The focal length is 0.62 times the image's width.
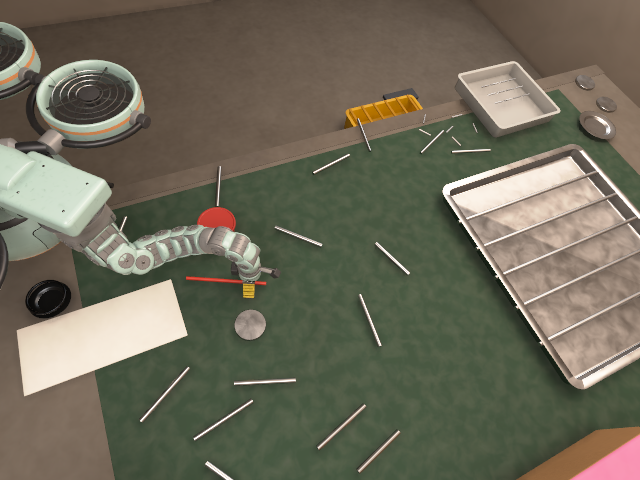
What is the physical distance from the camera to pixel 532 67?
10.662 ft

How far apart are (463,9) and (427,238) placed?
2999 millimetres

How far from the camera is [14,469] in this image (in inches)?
40.43

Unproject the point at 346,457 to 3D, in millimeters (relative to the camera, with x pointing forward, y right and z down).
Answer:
(1124, 74, 611)

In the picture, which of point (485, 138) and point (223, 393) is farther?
point (485, 138)

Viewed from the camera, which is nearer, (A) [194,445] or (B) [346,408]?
(A) [194,445]

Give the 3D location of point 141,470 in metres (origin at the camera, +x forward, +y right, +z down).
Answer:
(1.055, -0.471, 0.608)

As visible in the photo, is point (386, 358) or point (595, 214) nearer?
point (386, 358)

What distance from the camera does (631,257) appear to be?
1509mm

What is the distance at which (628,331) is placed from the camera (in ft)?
4.61

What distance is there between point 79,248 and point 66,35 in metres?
2.65

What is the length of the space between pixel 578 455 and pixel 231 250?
110.2cm

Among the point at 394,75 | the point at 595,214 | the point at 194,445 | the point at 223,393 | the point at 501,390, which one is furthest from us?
the point at 394,75

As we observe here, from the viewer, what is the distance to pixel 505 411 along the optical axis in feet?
4.04

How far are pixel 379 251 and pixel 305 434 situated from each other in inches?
25.64

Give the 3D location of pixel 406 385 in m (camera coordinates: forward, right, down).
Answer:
(1.236, 0.267, 0.449)

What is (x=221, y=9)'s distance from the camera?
10.332 ft

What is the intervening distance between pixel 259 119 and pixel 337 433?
2074 millimetres

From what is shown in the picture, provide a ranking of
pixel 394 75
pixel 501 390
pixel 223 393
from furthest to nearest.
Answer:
pixel 394 75
pixel 501 390
pixel 223 393

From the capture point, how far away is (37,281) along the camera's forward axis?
126.1 centimetres

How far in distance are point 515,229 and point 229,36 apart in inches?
99.56

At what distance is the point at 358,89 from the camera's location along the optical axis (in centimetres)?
289.4

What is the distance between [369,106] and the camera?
8.615ft
